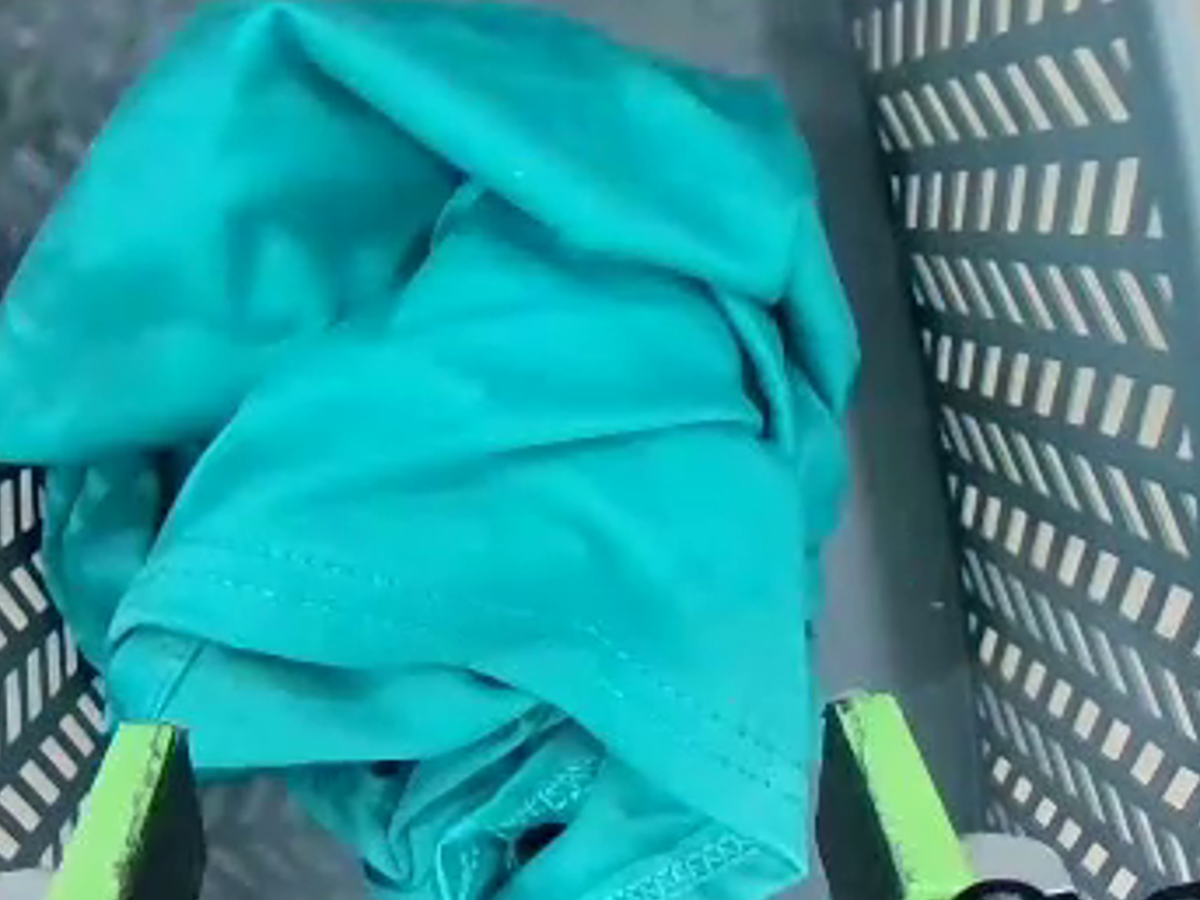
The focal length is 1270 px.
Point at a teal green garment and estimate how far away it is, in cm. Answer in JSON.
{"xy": [421, 351], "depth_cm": 23.3}
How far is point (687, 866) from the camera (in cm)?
22.1
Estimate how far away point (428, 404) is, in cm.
22.7
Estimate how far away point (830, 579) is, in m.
0.300
